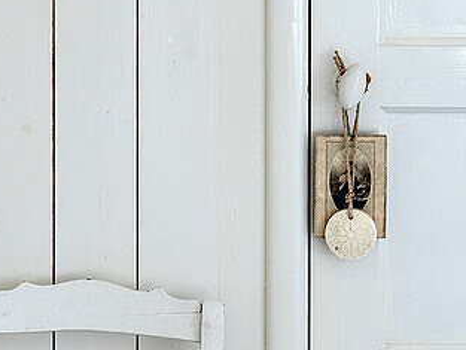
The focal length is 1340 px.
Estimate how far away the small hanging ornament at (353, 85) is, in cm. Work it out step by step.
Opposite edges: (352, 64), (352, 260)
Real span ≈ 28.1 cm
Span in the image = 260 − 64 = 196 px
Distance from the camera = focal length × real span ÷ span in the image = 1340 × 28.1 ÷ 196 = 192.1 cm
